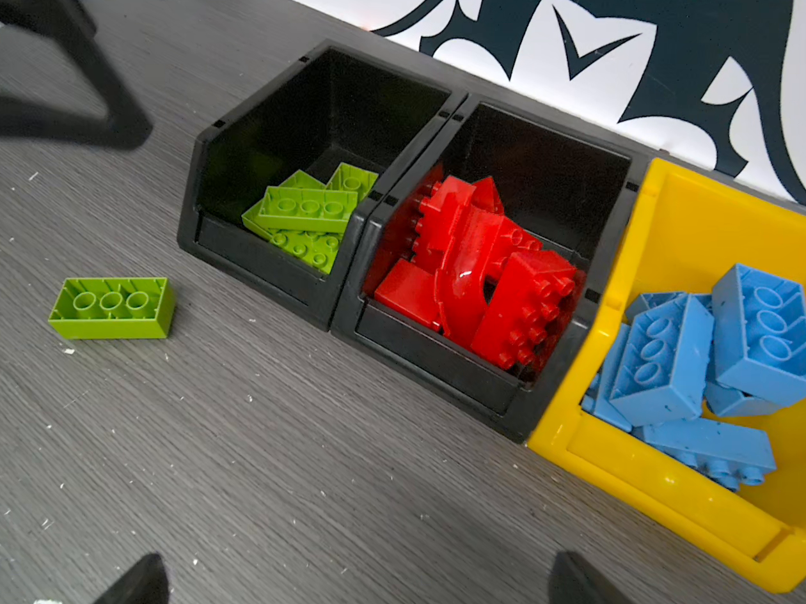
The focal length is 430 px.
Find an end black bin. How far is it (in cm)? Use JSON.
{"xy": [349, 110], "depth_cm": 35.3}
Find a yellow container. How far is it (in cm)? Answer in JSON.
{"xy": [771, 530], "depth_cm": 18.2}
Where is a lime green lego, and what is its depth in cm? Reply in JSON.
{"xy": [106, 307], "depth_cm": 27.1}
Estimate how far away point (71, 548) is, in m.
0.216
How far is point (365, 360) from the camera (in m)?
0.275
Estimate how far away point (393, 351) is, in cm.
23.7
